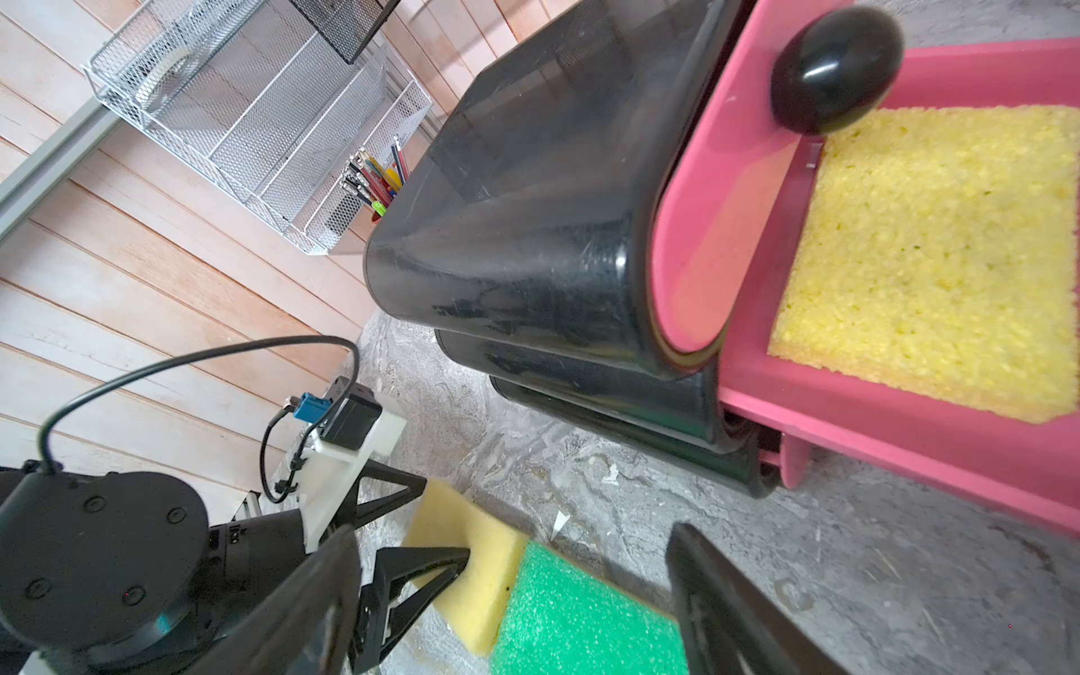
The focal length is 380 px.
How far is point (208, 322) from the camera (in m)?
0.608
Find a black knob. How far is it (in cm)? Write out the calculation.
Location: (836, 71)
Endpoints: (802, 29), (867, 112)
Apparent size = sqrt((867 - 802)^2 + (112 - 29)^2) = 105 px
Actual size: about 3.0 cm
Depth = focal length * actual size / apparent size = 380 * 3.0 / 105 = 10.9 cm
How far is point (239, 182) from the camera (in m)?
0.536
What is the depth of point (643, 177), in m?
0.095
